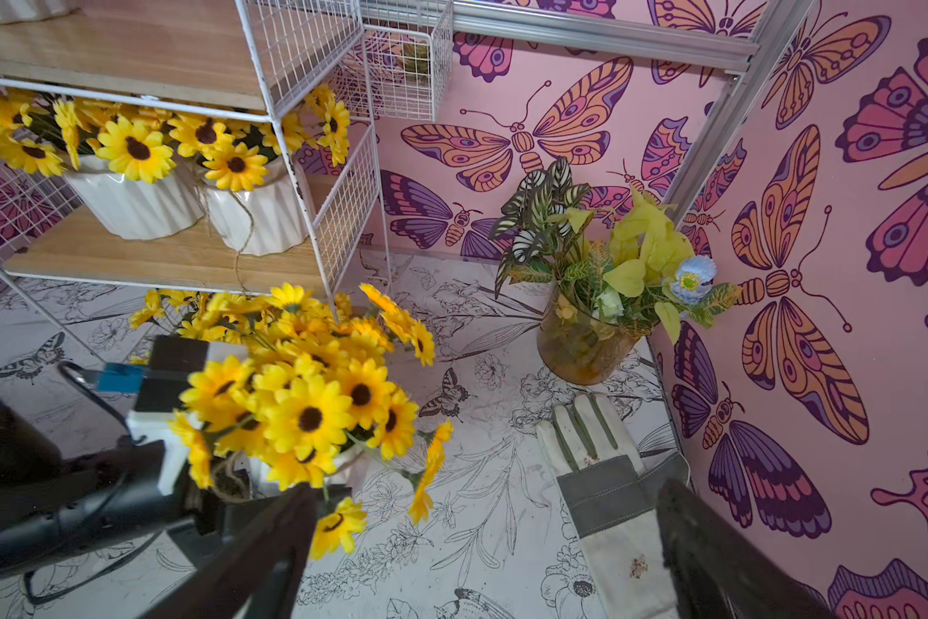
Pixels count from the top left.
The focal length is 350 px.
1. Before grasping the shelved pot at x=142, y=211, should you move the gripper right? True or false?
false
